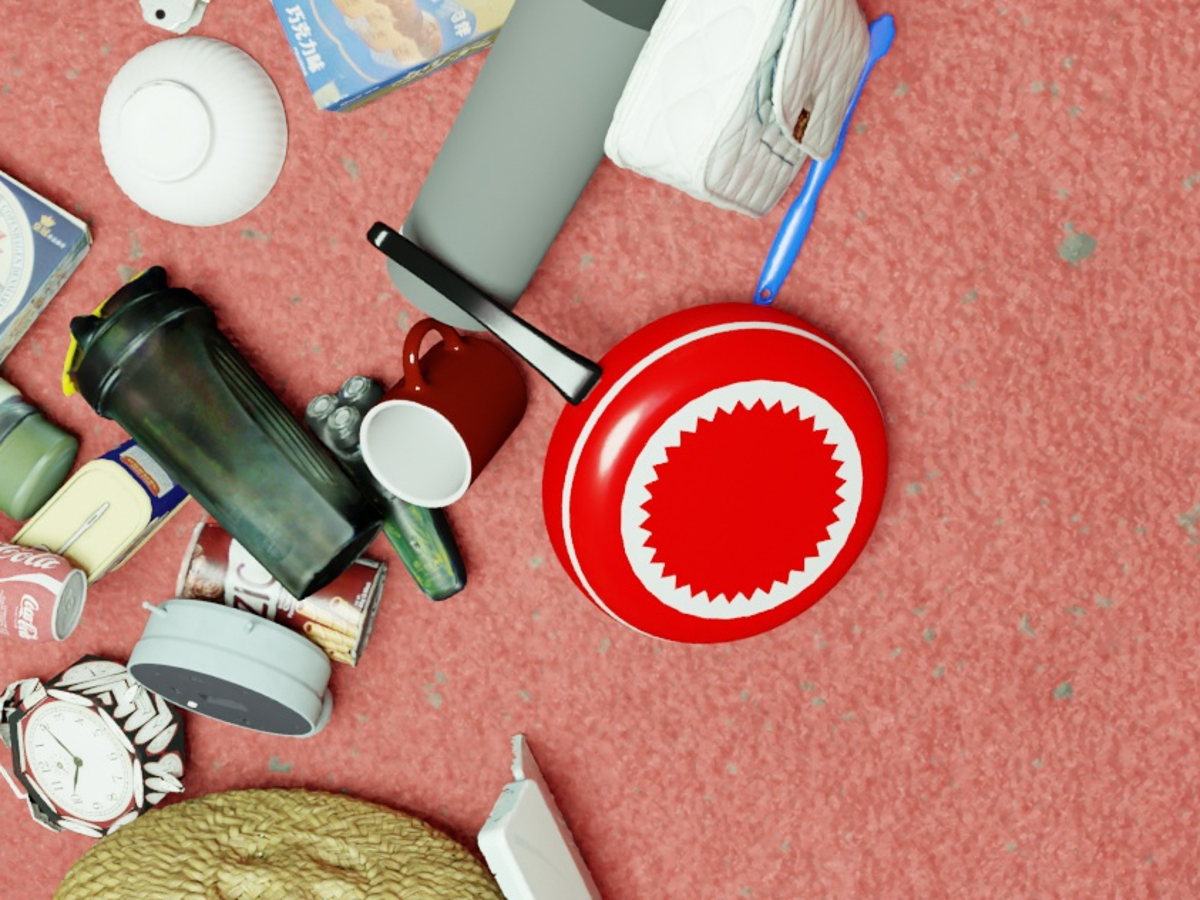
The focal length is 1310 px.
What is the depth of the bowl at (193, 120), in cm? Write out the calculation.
Edge pixels: (190, 35), (192, 227)
Physical span across the line of sight: about 11.7 cm
Span in the image = sqrt((192 - 190)^2 + (227 - 35)^2) = 192 px
Depth = focal length * physical span / span in the image = 1310 * 11.7 / 192 = 79.8 cm
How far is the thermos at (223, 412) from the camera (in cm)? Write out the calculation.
Edge pixels: (100, 306), (354, 560)
Physical span across the line of sight: about 21.9 cm
Span in the image = sqrt((354 - 100)^2 + (560 - 306)^2) = 359 px
Depth = focal length * physical span / span in the image = 1310 * 21.9 / 359 = 79.9 cm
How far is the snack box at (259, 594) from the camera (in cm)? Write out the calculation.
Edge pixels: (185, 552), (376, 616)
Physical span across the line of sight: about 12.9 cm
Span in the image = sqrt((376 - 185)^2 + (616 - 552)^2) = 201 px
Depth = focal length * physical span / span in the image = 1310 * 12.9 / 201 = 84.1 cm
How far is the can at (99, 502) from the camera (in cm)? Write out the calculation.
Edge pixels: (23, 546), (132, 439)
Physical span across the line of sight: about 9.8 cm
Span in the image = sqrt((132 - 23)^2 + (546 - 439)^2) = 153 px
Depth = focal length * physical span / span in the image = 1310 * 9.8 / 153 = 83.9 cm
